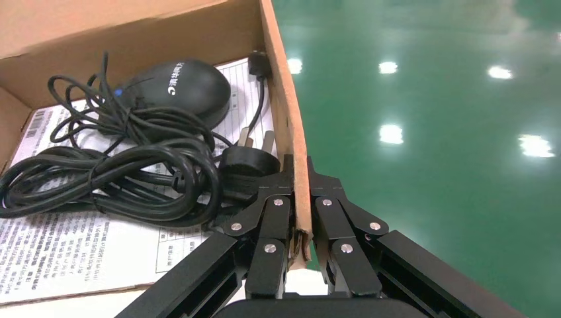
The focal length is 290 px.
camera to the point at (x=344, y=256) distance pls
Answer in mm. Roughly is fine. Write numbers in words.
Eighty-four millimetres.
